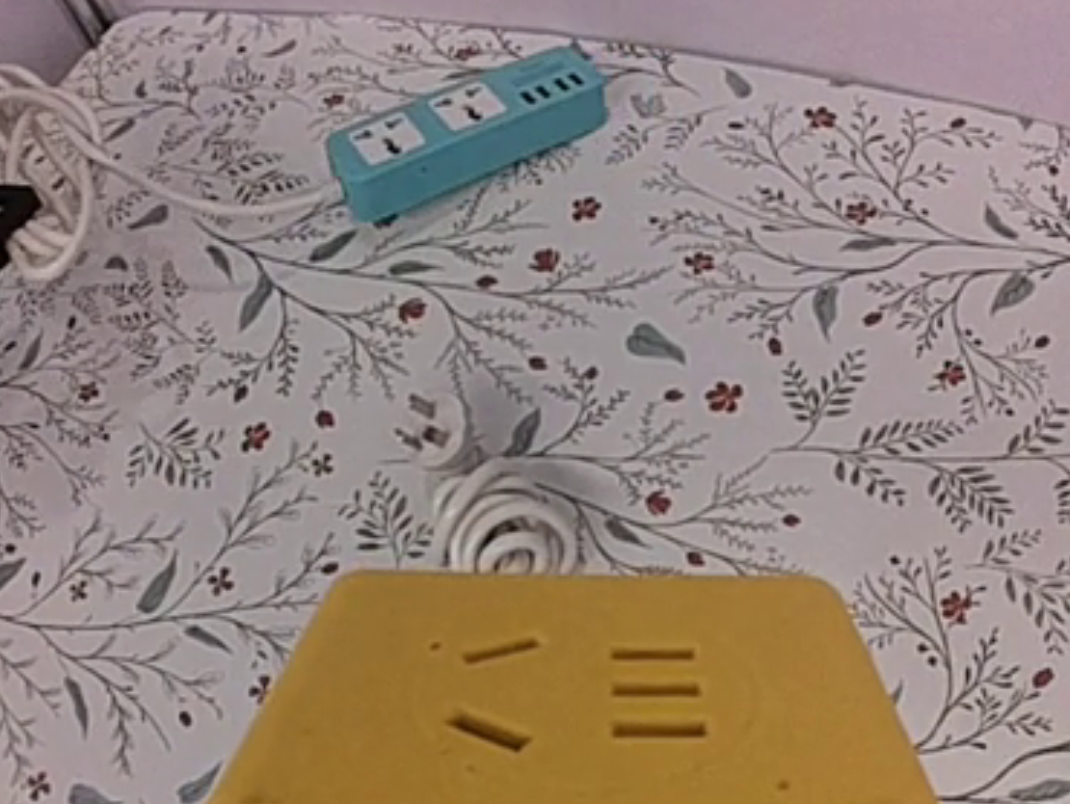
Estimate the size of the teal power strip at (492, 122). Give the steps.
True size ≈ 15.9 cm
Endpoints: (340, 183), (603, 78)
Size in the image = √((603 − 340)² + (183 − 78)²) = 283 px
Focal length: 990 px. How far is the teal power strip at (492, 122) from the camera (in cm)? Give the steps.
Distance = focal length × true size ÷ size in the image = 990 × 15.9 ÷ 283 = 55.6 cm
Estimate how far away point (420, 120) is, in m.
0.527
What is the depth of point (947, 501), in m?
0.403
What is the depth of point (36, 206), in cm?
42.4
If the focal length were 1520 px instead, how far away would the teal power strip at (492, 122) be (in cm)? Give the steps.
Distance = focal length × true size ÷ size in the image = 1520 × 15.9 ÷ 283 = 85.4 cm
